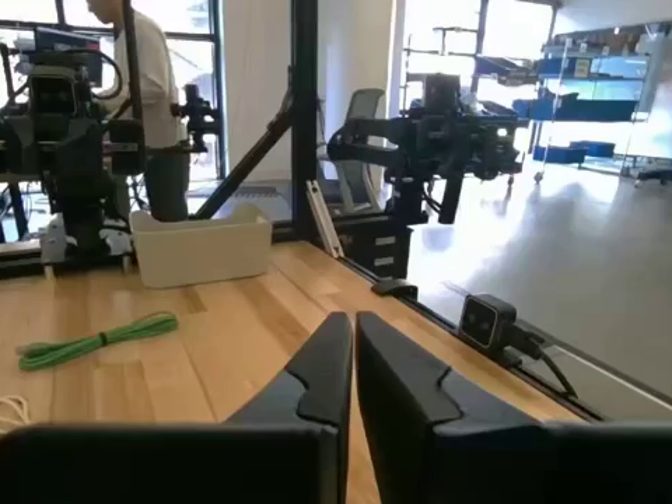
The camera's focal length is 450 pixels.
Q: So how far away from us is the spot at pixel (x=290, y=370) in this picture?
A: 7.4 cm.
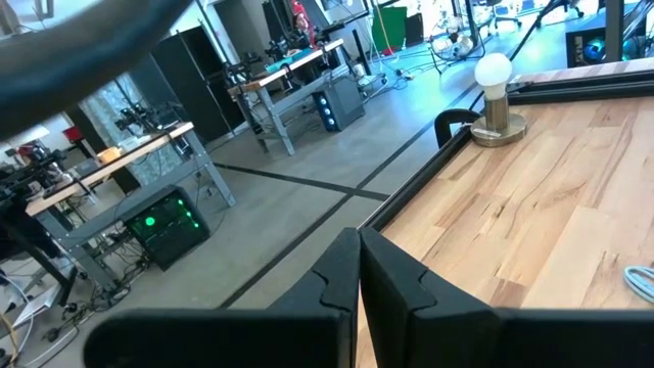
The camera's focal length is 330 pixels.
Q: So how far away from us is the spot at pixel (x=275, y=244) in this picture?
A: 226.2 cm.
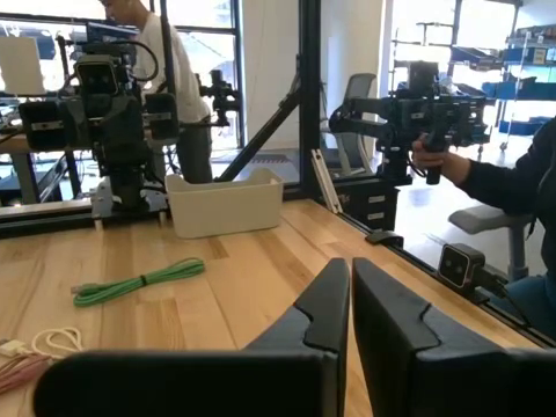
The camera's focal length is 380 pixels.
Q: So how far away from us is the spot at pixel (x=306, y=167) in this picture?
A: 80.9 cm.
